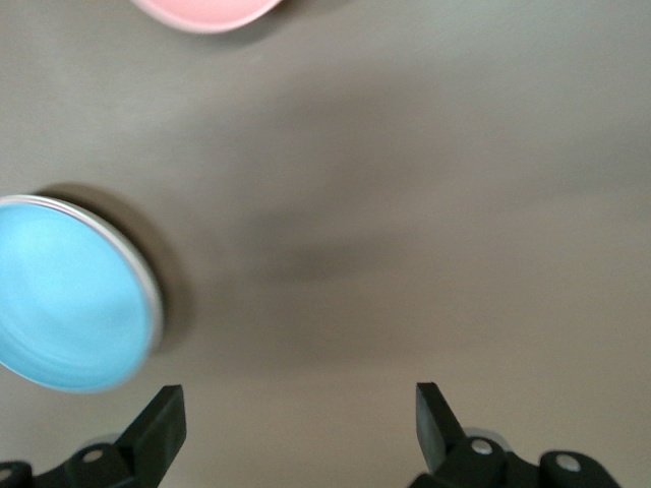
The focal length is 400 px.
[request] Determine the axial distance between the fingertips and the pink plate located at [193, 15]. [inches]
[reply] 4.5in
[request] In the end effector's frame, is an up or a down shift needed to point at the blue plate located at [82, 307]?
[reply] down
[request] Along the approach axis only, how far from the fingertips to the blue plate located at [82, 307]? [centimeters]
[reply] 22.4cm
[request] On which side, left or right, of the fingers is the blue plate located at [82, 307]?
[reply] left
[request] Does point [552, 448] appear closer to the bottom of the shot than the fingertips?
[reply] yes
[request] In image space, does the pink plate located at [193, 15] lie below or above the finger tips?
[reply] above
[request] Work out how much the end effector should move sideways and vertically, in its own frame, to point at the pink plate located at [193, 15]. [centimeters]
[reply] left by 7.6cm; up by 19.8cm
